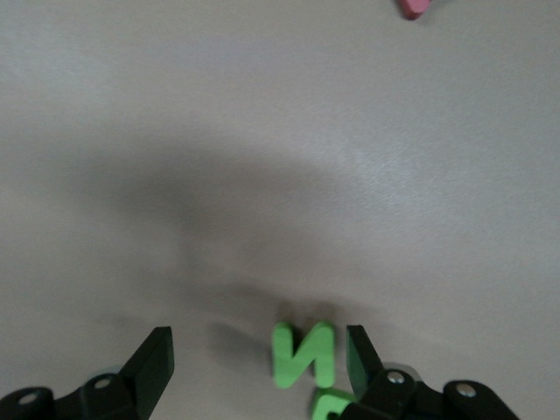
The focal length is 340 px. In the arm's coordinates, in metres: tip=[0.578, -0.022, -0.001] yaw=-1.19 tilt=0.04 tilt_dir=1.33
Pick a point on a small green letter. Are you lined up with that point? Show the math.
Small green letter: pixel (290, 363)
Going straight down, the gripper lands at: (260, 329)
Gap right in the picture ≈ 0.016 m
Gap up in the picture ≈ -0.015 m
Picture right, in the arm's axes = (cos(yaw), sin(yaw)) = (cos(-1.19), sin(-1.19)) = (0.372, -0.928)
Picture up, in the arm's axes = (-sin(yaw), cos(yaw)) = (0.928, 0.372)
Move = gap right · picture right + gap up · picture up = 0.016 · (0.372, -0.928) + (-0.015) · (0.928, 0.372) = (-0.008, -0.020) m
New position = tip + move = (0.578, -0.022) + (-0.008, -0.020) = (0.570, -0.042) m
Length of the move = √((-0.008)² + (-0.020)²) = 0.022 m
Lined up (within 0.02 m)? 0.022 ≥ 0.02, so no
